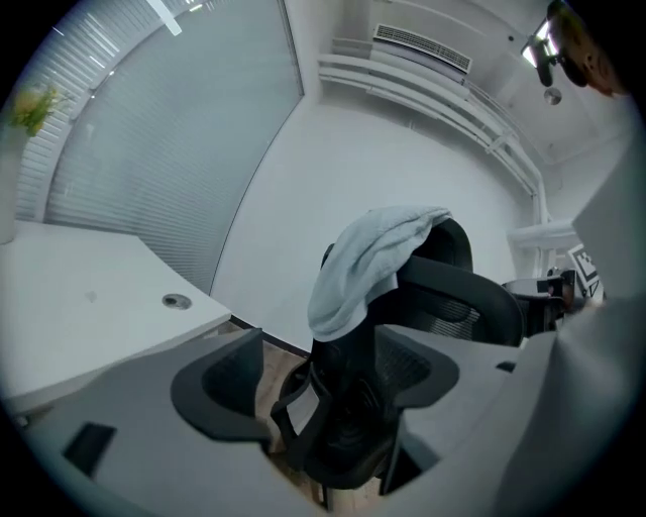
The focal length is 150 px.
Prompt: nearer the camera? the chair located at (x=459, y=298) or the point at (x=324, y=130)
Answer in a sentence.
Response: Between the chair located at (x=459, y=298) and the point at (x=324, y=130), the one closer to the camera is the chair located at (x=459, y=298).

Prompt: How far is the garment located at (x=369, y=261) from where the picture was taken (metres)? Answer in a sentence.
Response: Seen from the camera, the garment located at (x=369, y=261) lies at a depth of 0.199 m.

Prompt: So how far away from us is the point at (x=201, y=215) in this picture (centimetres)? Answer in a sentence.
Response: Looking through the camera, the point at (x=201, y=215) is about 77.1 cm away.

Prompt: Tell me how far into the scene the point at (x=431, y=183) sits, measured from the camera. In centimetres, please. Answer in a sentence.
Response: The distance from the camera to the point at (x=431, y=183) is 129.1 cm.

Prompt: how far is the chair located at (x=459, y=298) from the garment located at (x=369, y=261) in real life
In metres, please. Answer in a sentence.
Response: The 3D distance between the garment located at (x=369, y=261) and the chair located at (x=459, y=298) comes to 0.126 m.

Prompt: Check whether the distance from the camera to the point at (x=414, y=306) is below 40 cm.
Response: Yes

